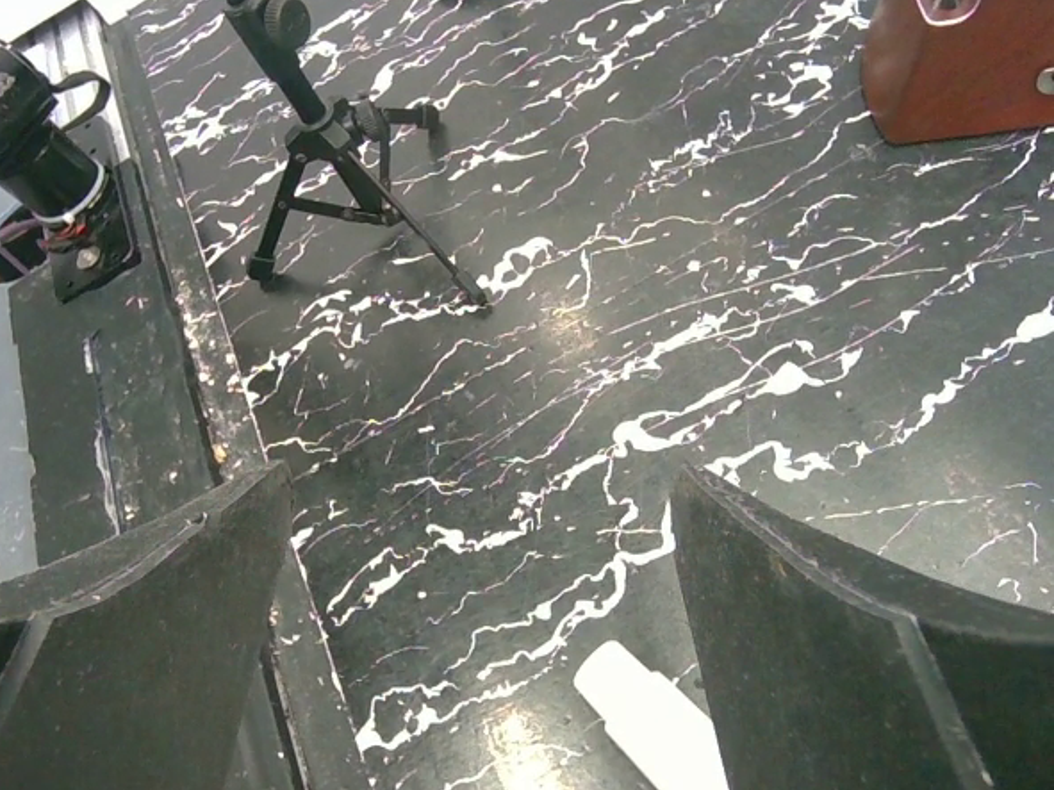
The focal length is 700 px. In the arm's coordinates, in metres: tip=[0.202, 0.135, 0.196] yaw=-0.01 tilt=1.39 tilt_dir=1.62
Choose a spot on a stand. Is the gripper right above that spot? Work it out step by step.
Stand: pixel (271, 24)
Spot straight below the gripper: (600, 632)
Gap right in the picture ≈ -0.105 m
Gap up in the picture ≈ 0.237 m
Picture right, in the arm's axes = (cos(yaw), sin(yaw)) = (cos(-0.01), sin(-0.01)) = (1.000, -0.010)
Picture up, in the arm's axes = (-sin(yaw), cos(yaw)) = (0.010, 1.000)
Move = gap right · picture right + gap up · picture up = -0.105 · (1.000, -0.010) + 0.237 · (0.010, 1.000) = (-0.103, 0.238) m
Goal = tip + move = (0.202, 0.135) + (-0.103, 0.238) = (0.099, 0.373) m
Length of the move = √((-0.103)² + 0.238²) = 0.259 m
Lined up (within 0.02 m)? 0.259 ≥ 0.02, so no
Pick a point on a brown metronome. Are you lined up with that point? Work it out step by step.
Brown metronome: pixel (960, 32)
Spot straight below the gripper: (600, 632)
Gap right in the picture ≈ 0.191 m
Gap up in the picture ≈ 0.237 m
Picture right, in the arm's axes = (cos(yaw), sin(yaw)) = (cos(-0.01), sin(-0.01)) = (1.000, -0.010)
Picture up, in the arm's axes = (-sin(yaw), cos(yaw)) = (0.010, 1.000)
Move = gap right · picture right + gap up · picture up = 0.191 · (1.000, -0.010) + 0.237 · (0.010, 1.000) = (0.193, 0.235) m
Goal = tip + move = (0.202, 0.135) + (0.193, 0.235) = (0.395, 0.370) m
Length of the move = √(0.193² + 0.235²) = 0.304 m
Lined up (within 0.02 m)? 0.304 ≥ 0.02, so no
